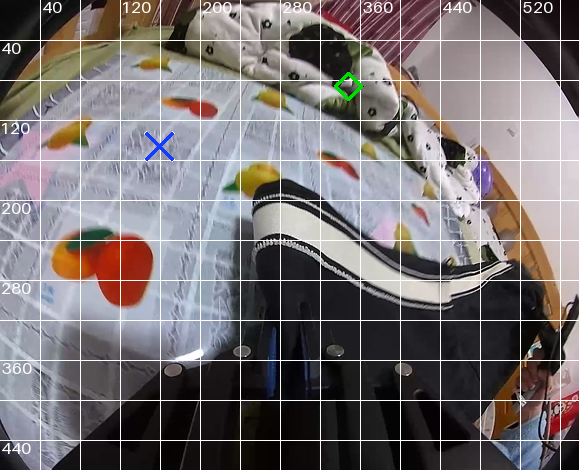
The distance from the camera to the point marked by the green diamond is 42.0 cm.
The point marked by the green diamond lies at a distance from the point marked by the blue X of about 47.5 cm.
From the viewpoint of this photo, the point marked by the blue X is 18.1 cm away.
